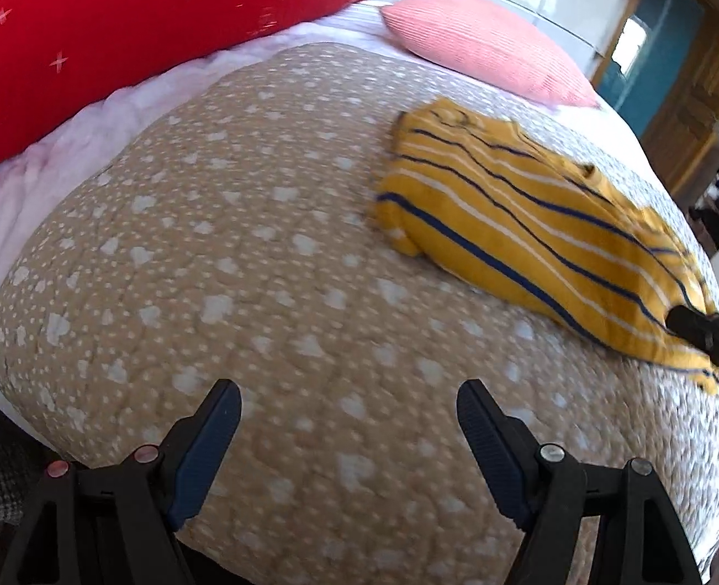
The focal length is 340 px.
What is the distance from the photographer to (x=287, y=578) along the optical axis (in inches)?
4.19

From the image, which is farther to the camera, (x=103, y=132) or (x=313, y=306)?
(x=103, y=132)

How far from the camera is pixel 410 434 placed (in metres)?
0.145

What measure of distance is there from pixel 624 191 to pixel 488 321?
42.8 centimetres

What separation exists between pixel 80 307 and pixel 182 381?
0.077 m

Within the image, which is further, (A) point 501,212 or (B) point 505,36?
(B) point 505,36

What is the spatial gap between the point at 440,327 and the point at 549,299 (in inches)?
2.88

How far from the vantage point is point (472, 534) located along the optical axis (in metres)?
0.126

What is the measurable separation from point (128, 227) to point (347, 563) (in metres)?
0.217

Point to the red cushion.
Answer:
(93, 36)

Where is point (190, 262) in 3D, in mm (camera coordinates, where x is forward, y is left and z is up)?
(169, 92, 16)

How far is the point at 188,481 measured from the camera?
0.220 ft

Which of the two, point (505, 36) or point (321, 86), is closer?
point (321, 86)

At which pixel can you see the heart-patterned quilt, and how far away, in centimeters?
[252, 274], 17.4 centimeters

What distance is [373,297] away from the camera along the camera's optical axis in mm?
185

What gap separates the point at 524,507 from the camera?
62 millimetres

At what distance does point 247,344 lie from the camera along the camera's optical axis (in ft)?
0.495

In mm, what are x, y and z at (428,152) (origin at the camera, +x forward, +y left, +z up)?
(214, -47, 95)

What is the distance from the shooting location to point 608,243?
19.3cm
